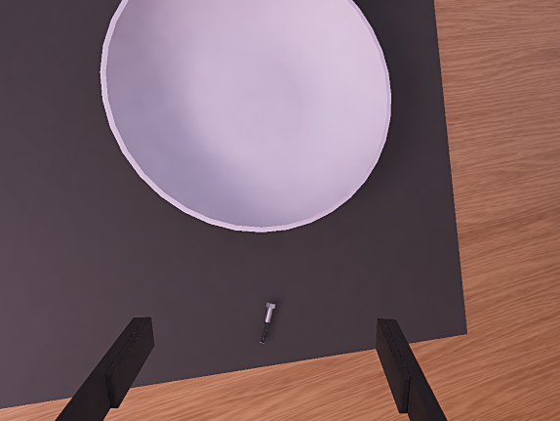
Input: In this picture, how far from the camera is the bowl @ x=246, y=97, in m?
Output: 0.275 metres
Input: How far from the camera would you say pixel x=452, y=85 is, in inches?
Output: 12.9 inches
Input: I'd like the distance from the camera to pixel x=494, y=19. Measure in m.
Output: 0.346 metres
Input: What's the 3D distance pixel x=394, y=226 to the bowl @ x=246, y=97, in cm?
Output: 15.2 centimetres
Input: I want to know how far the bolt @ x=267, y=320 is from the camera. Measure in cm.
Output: 26.5 centimetres
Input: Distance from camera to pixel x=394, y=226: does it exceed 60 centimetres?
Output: nope
